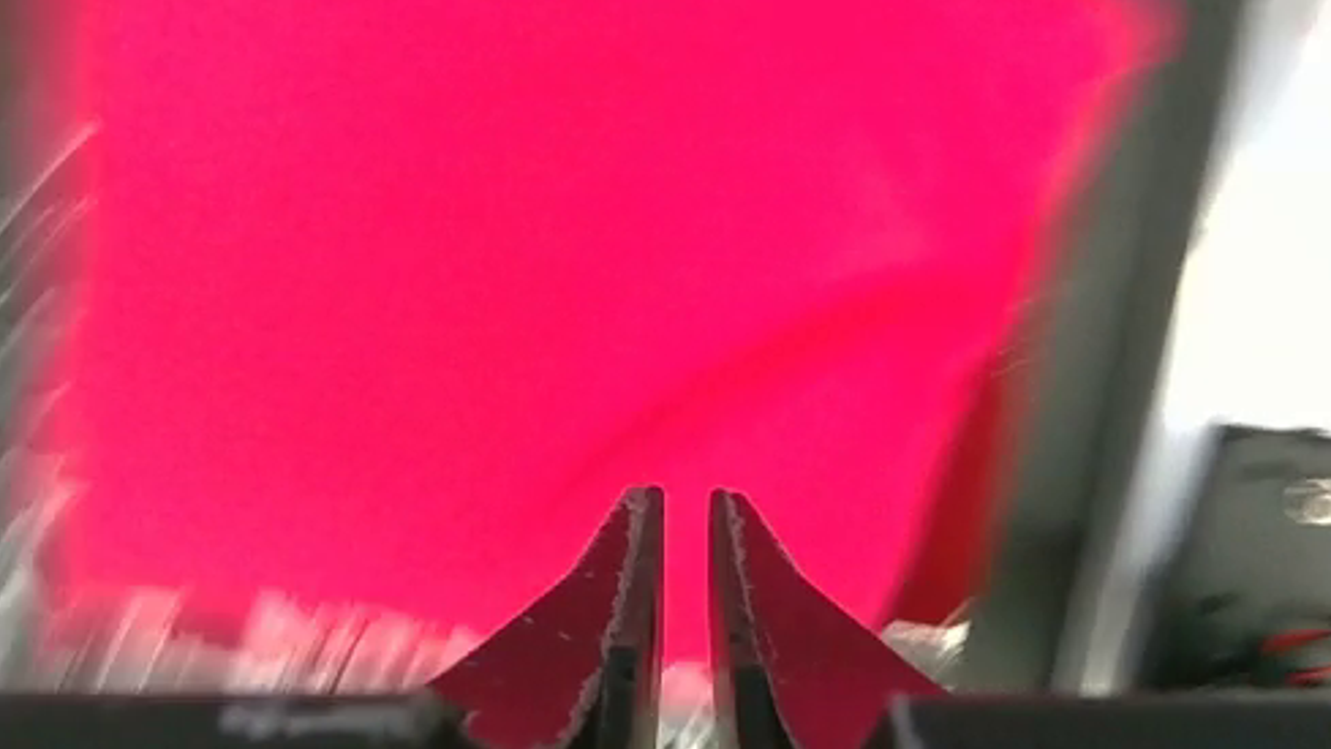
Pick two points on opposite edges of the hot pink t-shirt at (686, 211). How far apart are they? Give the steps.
Real size ≈ 25.3 cm
Edge pixels: (82, 181), (1039, 229)
Apparent size = √((1039 − 82)² + (229 − 181)²) = 958 px
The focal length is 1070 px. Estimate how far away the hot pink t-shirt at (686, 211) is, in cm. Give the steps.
Depth = focal length × real size / apparent size = 1070 × 25.3 / 958 = 28.3 cm
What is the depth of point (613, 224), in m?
0.279
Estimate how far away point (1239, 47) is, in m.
0.277
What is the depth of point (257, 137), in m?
0.274
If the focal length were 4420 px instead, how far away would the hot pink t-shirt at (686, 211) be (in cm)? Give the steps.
Depth = focal length × real size / apparent size = 4420 × 25.3 / 958 = 116.7 cm
